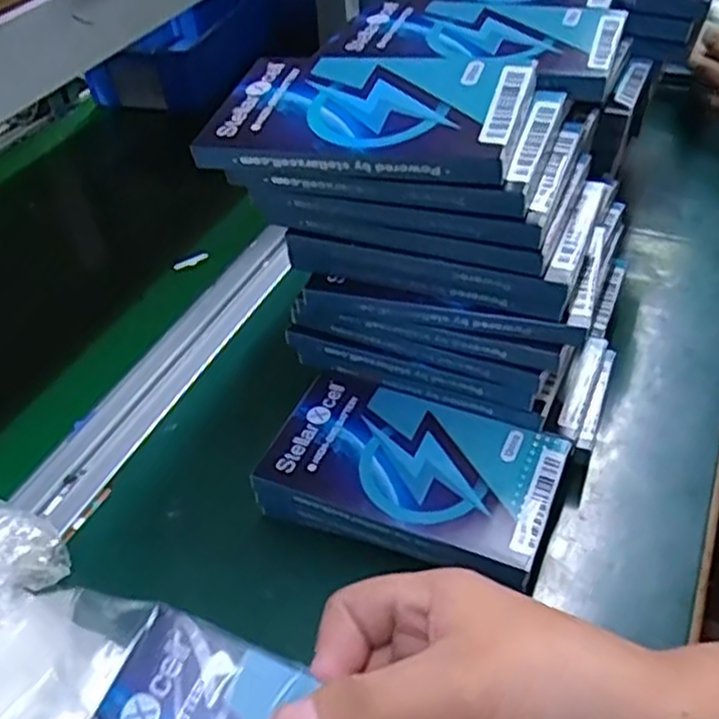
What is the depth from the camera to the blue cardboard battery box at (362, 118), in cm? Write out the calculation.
Edges: (211, 118), (525, 120)
Physical size parallel to the image plane ~ 13.6 cm
Size in pixels = sqrt((525 - 211)**2 + (120 - 118)**2) = 314 px
Focal length ~ 770 px
Depth = focal length * physical size / size in pixels = 770 * 13.6 / 314 = 33.4 cm
